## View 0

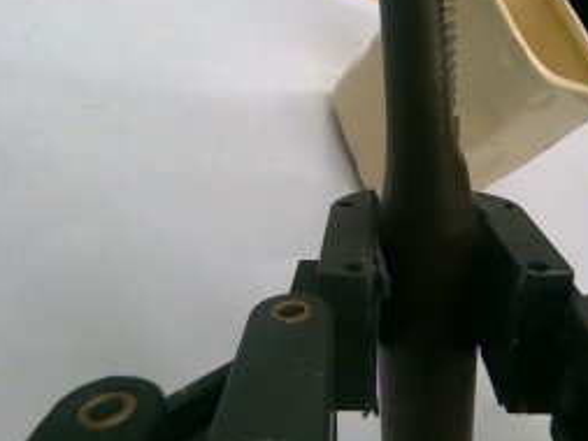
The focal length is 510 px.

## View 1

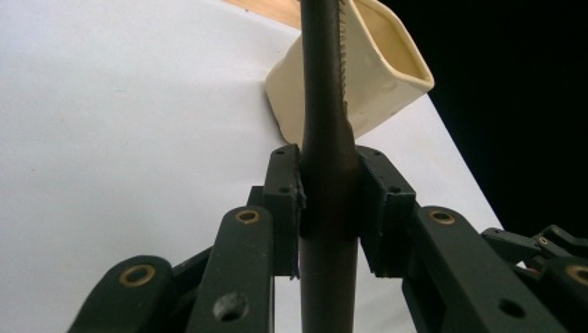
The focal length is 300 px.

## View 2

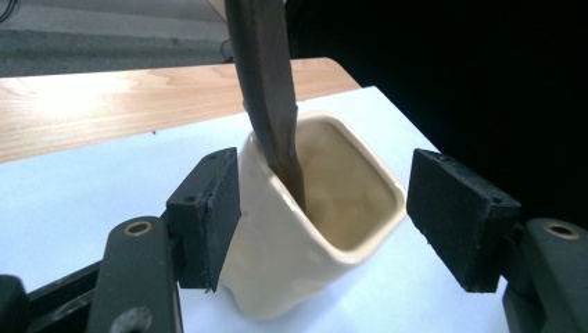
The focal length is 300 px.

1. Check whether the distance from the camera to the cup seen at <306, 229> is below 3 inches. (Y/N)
N
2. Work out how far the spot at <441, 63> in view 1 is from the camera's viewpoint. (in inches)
45.7 inches
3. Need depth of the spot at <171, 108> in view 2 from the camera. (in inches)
12.3 inches
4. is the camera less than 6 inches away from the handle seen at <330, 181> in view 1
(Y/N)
Y
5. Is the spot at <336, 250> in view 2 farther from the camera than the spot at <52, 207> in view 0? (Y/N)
N
